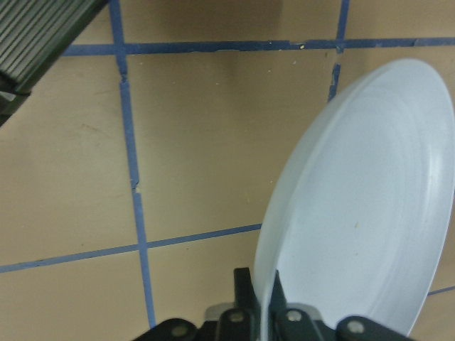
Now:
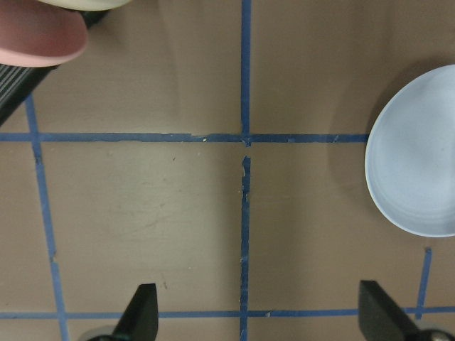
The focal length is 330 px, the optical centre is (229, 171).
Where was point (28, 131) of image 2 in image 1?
[112, 41]
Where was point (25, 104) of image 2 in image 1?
[109, 6]
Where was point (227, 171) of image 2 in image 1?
[318, 80]
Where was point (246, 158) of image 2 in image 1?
[337, 66]
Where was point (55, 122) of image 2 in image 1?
[144, 29]
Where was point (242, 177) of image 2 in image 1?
[331, 86]
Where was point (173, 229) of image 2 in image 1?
[261, 144]
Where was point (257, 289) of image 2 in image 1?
hidden
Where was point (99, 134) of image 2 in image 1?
[194, 43]
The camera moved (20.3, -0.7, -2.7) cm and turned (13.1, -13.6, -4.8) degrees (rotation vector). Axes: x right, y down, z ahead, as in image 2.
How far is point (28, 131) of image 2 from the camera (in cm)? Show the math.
Match in image 1: (112, 41)
Lens distortion: small
Without the rotation = (112, 41) rotated by (-13.1, 13.6, 4.8) degrees = (206, 121)
Shift in x = 206 - 28 = 178 px
Pixels from centre = 206 - 229 = -23 px
Depth = (focal length × move right - pixels from centre × move ahead) / shift = (330 × 20.3 - (-23) × (-2.7)) / 178 = (6699 - 62.1) / 178 = 6636.9 / 178 = 37.3 cm
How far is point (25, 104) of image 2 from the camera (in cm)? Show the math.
Match in image 1: (109, 6)
Lens distortion: small
Without the rotation = (109, 6) rotated by (-13.1, 13.6, 4.8) degrees = (207, 93)
Shift in x = 207 - 25 = 182 px
Pixels from centre = 207 - 229 = -22 px
Depth = (focal length × move right - pixels from centre × move ahead) / shift = (330 × 20.3 - (-22) × (-2.7)) / 182 = (6699 - 59.4) / 182 = 6639.6 / 182 = 36.5 cm
